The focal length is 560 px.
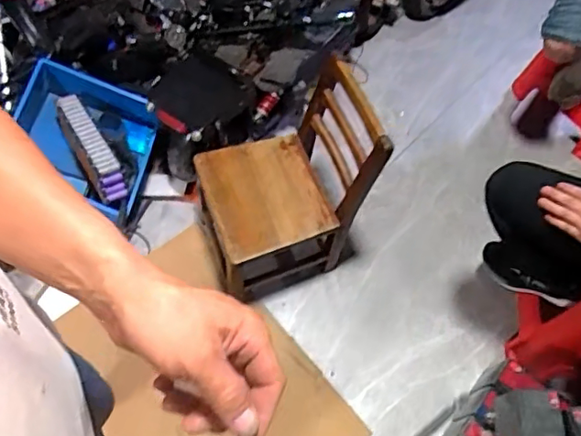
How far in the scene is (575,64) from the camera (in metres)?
1.578

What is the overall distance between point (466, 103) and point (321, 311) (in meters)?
0.833

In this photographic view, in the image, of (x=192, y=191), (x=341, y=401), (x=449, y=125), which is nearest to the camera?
(x=341, y=401)

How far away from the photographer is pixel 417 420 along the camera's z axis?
1.336 m

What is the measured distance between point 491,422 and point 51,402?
1.048m

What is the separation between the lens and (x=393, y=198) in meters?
1.602

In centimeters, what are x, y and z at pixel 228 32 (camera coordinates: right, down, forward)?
(-16.4, -49.1, 147.1)

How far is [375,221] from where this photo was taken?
5.346 ft

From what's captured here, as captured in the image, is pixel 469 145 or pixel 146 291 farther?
pixel 469 145

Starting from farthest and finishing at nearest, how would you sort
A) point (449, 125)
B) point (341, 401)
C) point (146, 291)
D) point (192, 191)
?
1. point (449, 125)
2. point (192, 191)
3. point (341, 401)
4. point (146, 291)

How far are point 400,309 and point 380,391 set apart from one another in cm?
27.4

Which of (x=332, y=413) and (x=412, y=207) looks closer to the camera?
(x=332, y=413)

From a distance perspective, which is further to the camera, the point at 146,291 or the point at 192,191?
the point at 192,191

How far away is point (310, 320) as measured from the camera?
1502 mm

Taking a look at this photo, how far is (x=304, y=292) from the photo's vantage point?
1.496 m

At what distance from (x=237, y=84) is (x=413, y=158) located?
580mm

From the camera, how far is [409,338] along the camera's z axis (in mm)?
1495

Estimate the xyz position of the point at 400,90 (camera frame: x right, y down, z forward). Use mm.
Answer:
(355, -415, 1805)

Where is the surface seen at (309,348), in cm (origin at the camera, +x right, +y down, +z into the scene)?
(5.0, 35.0, 149.2)

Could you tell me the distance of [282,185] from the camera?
50.67 inches

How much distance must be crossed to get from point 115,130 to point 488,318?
114.9cm

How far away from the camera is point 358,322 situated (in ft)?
5.068

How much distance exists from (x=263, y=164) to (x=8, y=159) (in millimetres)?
937
